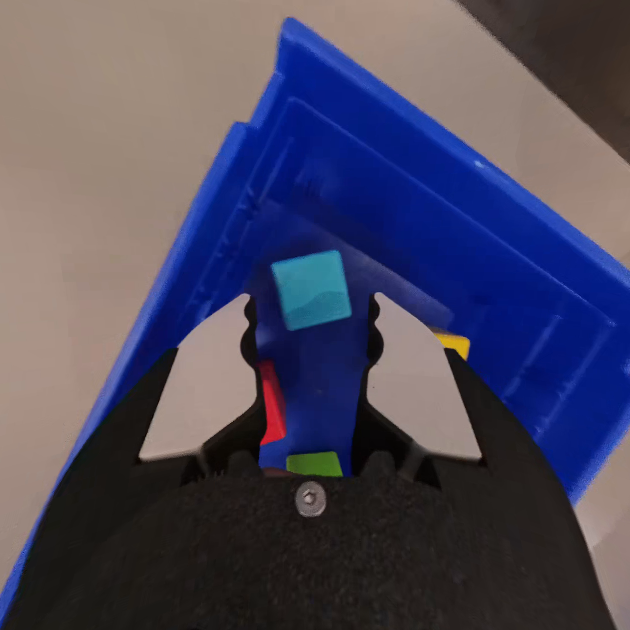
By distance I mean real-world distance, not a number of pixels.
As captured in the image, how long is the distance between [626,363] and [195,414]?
0.651 feet

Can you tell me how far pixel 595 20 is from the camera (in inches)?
7.54

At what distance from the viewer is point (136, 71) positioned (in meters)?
0.162

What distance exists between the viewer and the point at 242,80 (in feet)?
0.558

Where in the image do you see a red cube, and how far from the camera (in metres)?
(272,402), 0.163 metres

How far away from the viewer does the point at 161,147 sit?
0.560 ft

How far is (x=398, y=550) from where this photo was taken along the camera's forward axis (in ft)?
0.140

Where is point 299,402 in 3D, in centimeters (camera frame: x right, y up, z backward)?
(-1.2, -7.0, -21.2)

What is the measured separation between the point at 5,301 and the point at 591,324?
0.363 meters

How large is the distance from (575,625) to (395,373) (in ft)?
0.170

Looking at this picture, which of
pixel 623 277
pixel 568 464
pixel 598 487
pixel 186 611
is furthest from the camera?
pixel 598 487

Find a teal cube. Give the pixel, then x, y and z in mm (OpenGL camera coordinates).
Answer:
(312, 289), at (-2, 15, -155)

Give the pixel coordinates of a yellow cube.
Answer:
(453,344)

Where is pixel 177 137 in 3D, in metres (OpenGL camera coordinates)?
(-0.089, 0.115, -0.171)

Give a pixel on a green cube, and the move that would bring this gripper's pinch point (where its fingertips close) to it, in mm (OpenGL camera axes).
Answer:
(315, 463), offset (2, -126, -63)

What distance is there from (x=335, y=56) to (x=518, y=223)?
0.096 m

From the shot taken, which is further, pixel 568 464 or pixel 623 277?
pixel 568 464

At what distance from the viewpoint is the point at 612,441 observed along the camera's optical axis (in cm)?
12.7

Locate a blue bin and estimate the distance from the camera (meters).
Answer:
(443, 211), 0.130 meters

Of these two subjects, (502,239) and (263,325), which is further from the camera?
(263,325)

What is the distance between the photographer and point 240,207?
0.371ft

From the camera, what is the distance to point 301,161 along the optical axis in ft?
0.505
